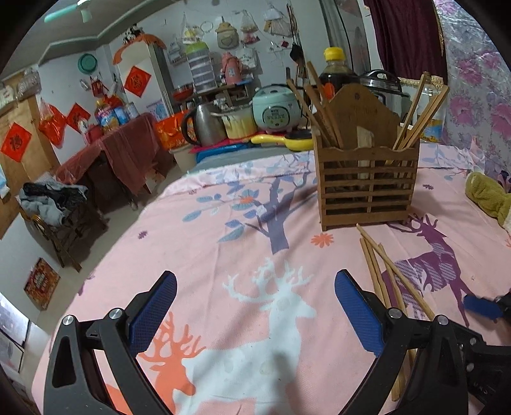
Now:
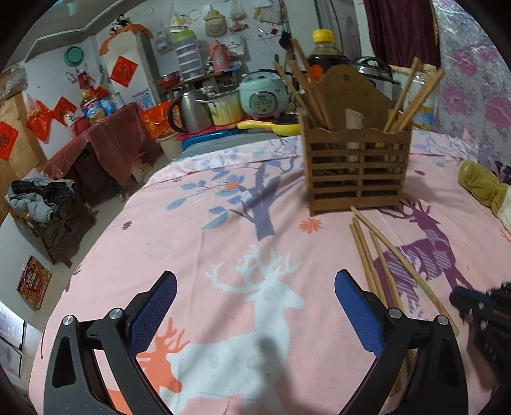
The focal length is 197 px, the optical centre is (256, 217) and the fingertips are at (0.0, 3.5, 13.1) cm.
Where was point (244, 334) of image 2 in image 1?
[258, 341]
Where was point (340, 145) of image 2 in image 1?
[351, 163]
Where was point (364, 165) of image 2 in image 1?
[374, 181]
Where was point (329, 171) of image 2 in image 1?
[341, 188]
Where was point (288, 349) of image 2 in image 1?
[299, 356]
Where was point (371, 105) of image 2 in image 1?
[380, 123]
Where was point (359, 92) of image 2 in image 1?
[369, 110]
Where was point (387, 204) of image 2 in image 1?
[396, 219]
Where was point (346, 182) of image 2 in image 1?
[357, 198]
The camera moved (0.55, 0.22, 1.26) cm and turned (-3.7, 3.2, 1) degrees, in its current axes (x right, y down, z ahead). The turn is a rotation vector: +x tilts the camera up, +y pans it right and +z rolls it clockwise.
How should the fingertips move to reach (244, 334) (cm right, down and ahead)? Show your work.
In image 1: (258, 341)
Lens distortion: too large to triangulate
Estimated depth ≈ 15.2 cm
Right of the camera ≈ -1.1 cm
Down from the camera ≈ 10.3 cm
From the fingertips = (right, down, depth) - fingertips = (-1.1, 10.3, 15.2) - (0.0, 3.5, 13.1) = (-1.1, 6.8, 2.1) cm
Between the fingers? no
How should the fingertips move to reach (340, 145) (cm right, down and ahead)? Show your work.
In image 1: (351, 163)
Lens distortion: too large to triangulate
Estimated depth ≈ 20.3 cm
Right of the camera ≈ 9.7 cm
Down from the camera ≈ -8.4 cm
From the fingertips = (right, down, depth) - fingertips = (9.7, -8.4, 20.3) - (0.0, 3.5, 13.1) = (9.7, -11.9, 7.2) cm
Between the fingers? no
